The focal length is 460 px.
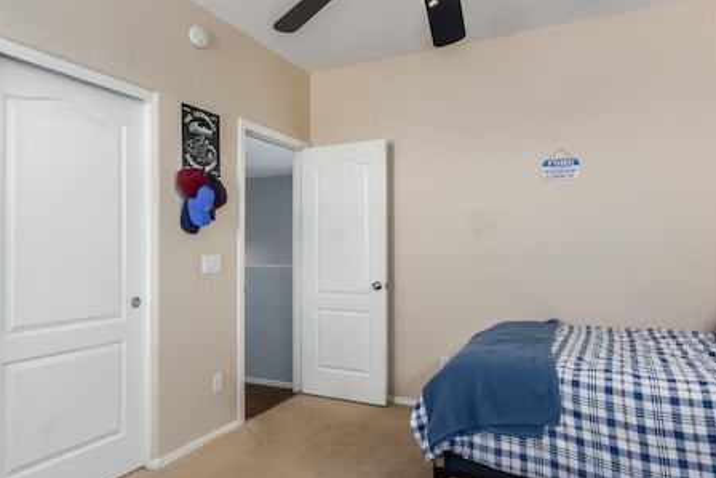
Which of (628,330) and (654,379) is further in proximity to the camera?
(628,330)

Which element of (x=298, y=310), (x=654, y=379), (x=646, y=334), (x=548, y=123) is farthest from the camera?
(x=298, y=310)

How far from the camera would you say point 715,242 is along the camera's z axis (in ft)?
8.73

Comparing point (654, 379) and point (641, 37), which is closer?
point (654, 379)

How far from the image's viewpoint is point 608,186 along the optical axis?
2908 mm

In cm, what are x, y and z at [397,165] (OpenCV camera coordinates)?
(31, -57, 355)

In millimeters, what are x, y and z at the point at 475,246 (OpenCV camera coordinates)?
(847, 57, 3278)

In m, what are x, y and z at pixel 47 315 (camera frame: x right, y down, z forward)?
(-1.39, 0.34, 2.10)

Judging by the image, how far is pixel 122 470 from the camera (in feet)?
7.88

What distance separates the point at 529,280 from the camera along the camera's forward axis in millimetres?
3112

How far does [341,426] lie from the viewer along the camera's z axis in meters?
3.05

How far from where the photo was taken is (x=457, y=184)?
3.34 meters

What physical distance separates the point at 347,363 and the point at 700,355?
7.35 ft

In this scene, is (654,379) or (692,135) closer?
(654,379)

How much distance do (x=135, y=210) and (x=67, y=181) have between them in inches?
14.1

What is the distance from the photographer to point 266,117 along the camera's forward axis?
331 cm

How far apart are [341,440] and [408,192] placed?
5.91ft

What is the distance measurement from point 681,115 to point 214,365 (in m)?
3.24

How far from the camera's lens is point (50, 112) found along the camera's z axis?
211 cm

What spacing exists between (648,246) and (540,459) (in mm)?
1659

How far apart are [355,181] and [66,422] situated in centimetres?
230

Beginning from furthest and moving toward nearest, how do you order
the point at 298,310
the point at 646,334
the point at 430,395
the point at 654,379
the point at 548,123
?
1. the point at 298,310
2. the point at 548,123
3. the point at 646,334
4. the point at 430,395
5. the point at 654,379

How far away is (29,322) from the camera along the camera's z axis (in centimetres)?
204
